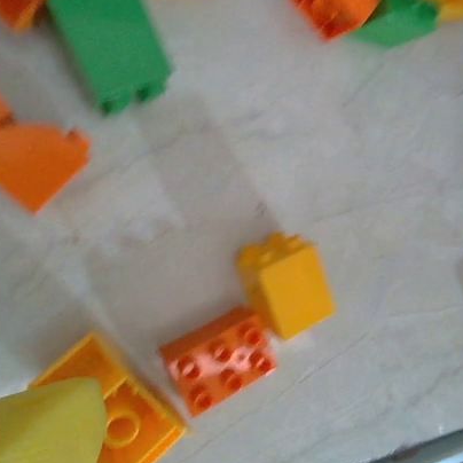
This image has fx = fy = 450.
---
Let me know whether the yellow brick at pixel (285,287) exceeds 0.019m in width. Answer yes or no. yes
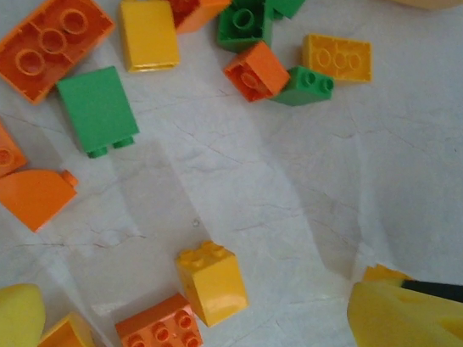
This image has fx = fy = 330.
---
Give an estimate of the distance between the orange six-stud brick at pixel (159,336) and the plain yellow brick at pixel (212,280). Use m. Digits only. 0.048
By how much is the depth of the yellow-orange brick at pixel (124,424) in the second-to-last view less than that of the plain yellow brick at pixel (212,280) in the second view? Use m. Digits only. 0.032
